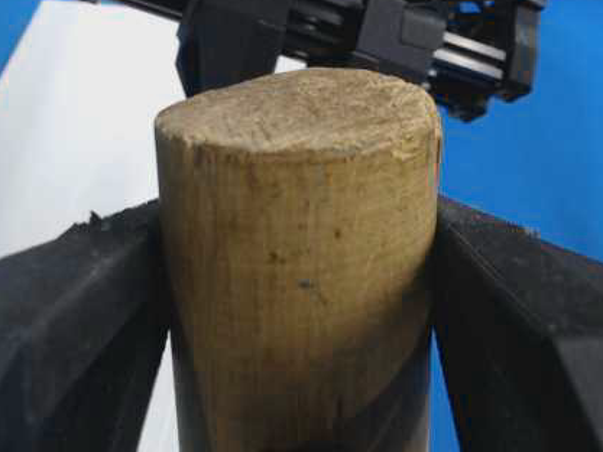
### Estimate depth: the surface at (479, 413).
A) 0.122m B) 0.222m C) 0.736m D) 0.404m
A

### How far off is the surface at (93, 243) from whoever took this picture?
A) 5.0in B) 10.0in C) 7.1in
A

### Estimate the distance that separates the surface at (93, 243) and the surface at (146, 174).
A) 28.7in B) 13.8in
B

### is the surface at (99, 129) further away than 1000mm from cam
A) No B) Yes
A

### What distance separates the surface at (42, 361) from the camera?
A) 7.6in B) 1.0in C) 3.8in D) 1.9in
C

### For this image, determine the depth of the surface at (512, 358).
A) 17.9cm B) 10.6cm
B

